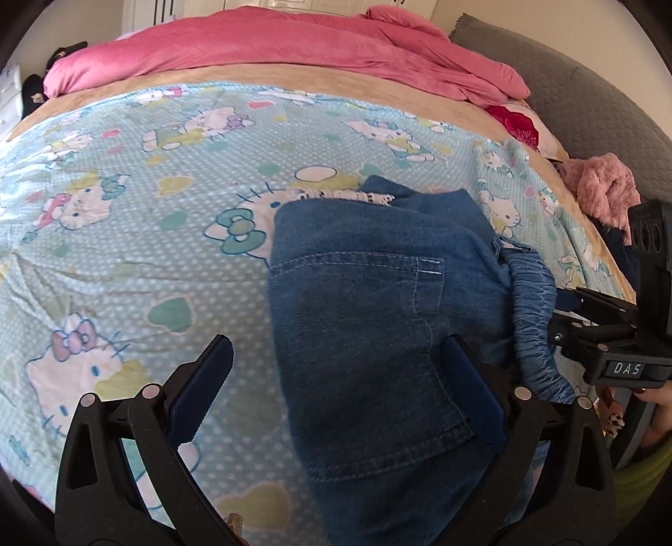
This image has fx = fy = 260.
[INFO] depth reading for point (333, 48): 51.2 centimeters
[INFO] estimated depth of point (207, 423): 9.4 centimeters
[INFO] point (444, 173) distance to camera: 28.6 centimeters
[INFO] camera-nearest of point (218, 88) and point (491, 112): Point (218, 88)
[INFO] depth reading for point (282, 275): 12.6 centimeters
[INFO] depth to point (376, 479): 7.0 centimeters
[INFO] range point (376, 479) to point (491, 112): 123.5 centimeters
